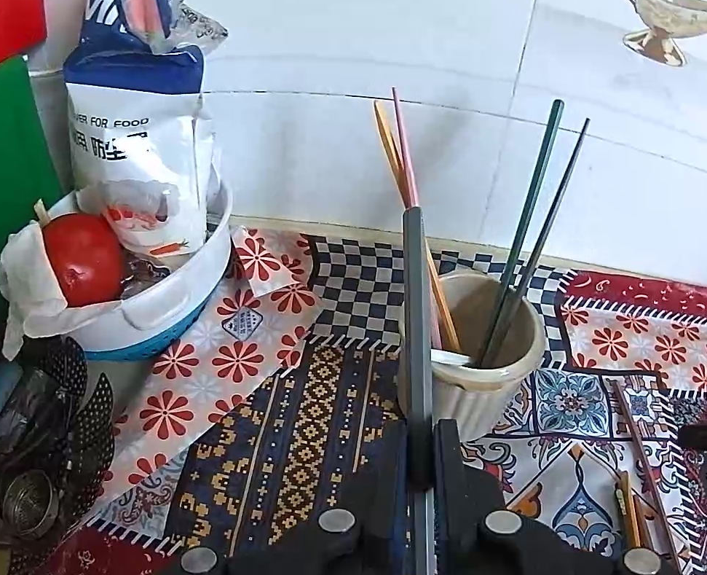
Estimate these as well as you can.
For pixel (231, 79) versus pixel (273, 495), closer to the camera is pixel (273, 495).
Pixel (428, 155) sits 36 cm from the camera.
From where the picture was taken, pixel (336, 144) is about 37 cm away.
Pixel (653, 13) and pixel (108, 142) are 38 cm apart.
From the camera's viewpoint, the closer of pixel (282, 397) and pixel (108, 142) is pixel (108, 142).
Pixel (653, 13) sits 23 cm from the camera.
